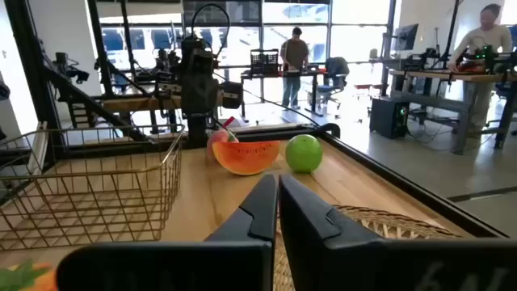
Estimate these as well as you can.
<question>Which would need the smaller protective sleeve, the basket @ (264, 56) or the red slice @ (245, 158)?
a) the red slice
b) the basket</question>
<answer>a) the red slice</answer>
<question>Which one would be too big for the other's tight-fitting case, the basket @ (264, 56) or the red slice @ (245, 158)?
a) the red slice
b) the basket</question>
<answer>b) the basket</answer>
